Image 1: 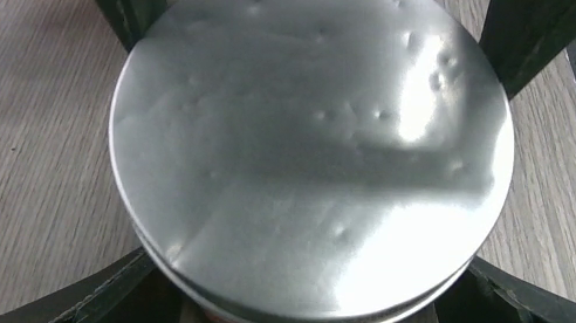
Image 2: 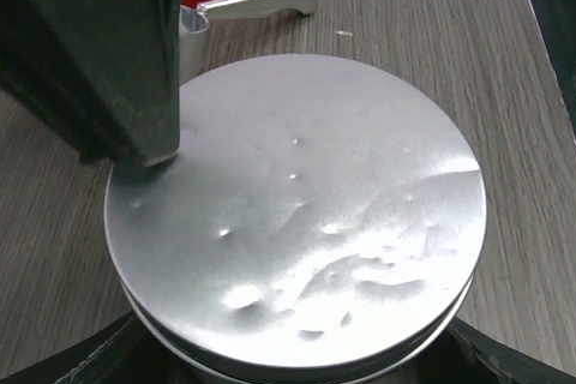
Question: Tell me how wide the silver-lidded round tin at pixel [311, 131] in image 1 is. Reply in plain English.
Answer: To grasp the silver-lidded round tin at pixel [311, 131] in image 1, the gripper must open about 0.080 m.

